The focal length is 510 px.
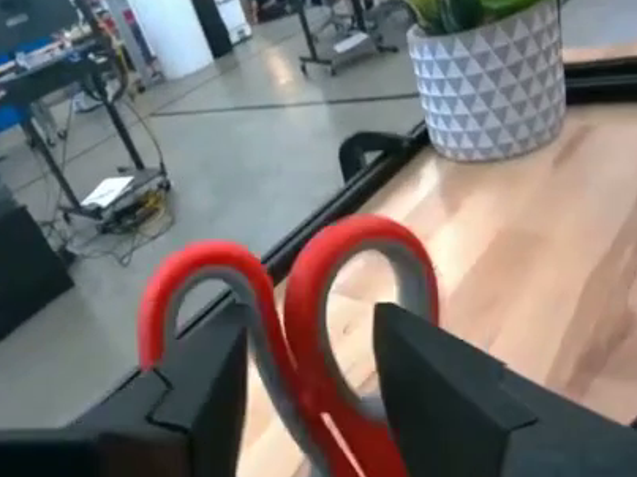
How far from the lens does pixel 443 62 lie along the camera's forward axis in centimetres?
47.5

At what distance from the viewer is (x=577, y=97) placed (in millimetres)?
558

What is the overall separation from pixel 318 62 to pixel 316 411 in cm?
465.6

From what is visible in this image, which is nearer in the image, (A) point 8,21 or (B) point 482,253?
(B) point 482,253

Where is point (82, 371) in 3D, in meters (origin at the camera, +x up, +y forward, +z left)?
(-0.506, 1.848, 0.891)

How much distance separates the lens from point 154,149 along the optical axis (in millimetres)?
3601

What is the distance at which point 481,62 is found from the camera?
0.459 m

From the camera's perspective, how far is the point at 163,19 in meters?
4.826

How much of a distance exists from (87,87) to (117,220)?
0.786 metres

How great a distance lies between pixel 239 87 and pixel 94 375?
11.750 feet

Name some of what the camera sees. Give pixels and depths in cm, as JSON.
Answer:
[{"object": "white patterned pot", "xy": [486, 65], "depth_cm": 46.0}, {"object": "red-handled scissors", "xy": [302, 329], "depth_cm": 10.3}]

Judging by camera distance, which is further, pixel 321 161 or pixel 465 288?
pixel 321 161

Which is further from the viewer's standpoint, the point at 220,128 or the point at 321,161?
the point at 220,128

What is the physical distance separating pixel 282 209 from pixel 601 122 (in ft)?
6.720

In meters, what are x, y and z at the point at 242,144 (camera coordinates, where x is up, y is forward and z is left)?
(0.654, 3.533, 0.537)

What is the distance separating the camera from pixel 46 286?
2347 millimetres

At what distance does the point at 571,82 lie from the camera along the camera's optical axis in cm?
56.5

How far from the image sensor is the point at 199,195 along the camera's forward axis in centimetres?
296.8
